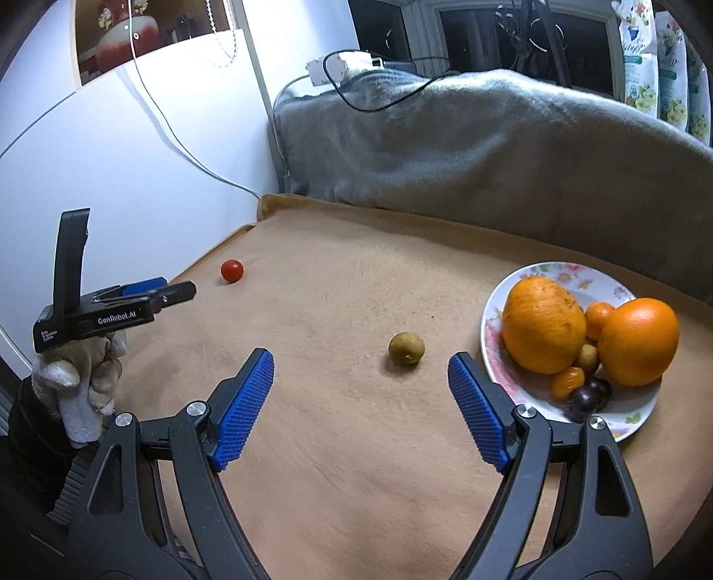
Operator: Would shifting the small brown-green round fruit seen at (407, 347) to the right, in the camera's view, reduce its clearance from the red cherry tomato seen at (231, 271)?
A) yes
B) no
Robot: B
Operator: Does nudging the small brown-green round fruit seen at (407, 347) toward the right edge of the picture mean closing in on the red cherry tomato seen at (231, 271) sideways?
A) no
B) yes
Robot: A
